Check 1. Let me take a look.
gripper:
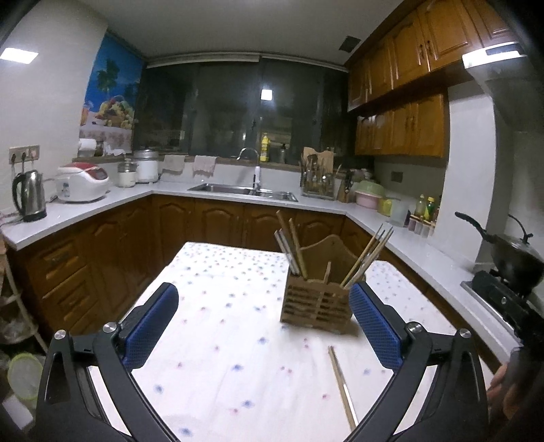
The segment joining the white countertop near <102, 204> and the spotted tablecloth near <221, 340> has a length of 1.01 m.
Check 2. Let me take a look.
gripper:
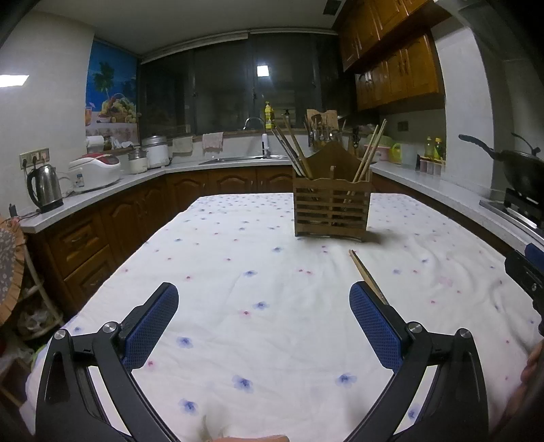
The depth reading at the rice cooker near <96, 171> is 0.87 m.
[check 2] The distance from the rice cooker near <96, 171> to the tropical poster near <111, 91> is 1.24 m.
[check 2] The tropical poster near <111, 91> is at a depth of 1.34 m.
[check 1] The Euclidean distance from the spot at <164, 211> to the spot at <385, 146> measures 1.71 m.
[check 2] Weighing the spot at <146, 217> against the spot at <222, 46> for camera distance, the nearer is the spot at <146, 217>.
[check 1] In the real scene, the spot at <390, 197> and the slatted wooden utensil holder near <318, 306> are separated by 1.68 m, point to point.
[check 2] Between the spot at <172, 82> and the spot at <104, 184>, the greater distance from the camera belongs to the spot at <172, 82>.
